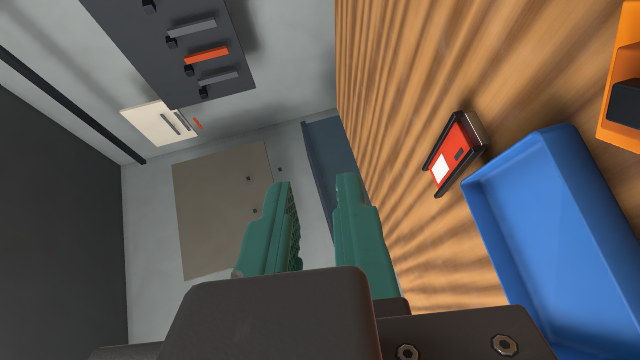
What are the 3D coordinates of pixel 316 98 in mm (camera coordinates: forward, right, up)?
(3633, -39, 900)

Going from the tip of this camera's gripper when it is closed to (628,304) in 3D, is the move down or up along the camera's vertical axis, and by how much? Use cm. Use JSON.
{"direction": "down", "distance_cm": 8.1}

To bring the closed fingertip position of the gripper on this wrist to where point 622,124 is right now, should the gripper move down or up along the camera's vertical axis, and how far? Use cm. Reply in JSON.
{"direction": "up", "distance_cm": 4.1}

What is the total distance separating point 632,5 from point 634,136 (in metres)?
0.076

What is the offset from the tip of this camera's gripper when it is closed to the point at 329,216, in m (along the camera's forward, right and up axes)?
(2.088, 0.066, -0.239)

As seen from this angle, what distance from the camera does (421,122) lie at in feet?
2.003

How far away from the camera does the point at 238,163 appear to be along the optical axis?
3074 millimetres

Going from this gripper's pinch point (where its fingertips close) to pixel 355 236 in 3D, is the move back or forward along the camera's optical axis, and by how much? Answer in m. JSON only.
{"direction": "back", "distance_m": 0.049}

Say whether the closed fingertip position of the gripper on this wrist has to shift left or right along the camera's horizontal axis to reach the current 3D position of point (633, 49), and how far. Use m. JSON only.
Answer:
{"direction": "right", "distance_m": 0.171}

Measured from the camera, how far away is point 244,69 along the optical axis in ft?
7.954

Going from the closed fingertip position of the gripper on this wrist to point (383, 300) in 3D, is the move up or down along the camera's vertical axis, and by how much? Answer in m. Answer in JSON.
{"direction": "down", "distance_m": 0.020}

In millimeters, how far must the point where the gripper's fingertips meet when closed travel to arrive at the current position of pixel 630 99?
173

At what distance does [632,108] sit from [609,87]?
3.1 centimetres

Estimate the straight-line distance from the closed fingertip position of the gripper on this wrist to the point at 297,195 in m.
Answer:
3.355

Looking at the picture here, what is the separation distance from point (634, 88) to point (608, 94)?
0.031 meters

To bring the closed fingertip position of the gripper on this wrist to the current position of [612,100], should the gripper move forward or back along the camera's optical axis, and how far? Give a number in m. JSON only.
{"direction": "forward", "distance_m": 0.024}

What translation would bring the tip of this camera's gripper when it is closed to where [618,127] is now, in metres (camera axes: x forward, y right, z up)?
(0.039, 0.180, 0.042)

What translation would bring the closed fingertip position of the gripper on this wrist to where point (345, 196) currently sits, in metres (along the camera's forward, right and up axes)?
(-0.026, 0.011, 0.004)

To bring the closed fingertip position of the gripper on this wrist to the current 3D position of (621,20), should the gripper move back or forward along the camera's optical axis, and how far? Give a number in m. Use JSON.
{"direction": "forward", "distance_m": 0.040}

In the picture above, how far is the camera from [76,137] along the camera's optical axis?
3128 mm
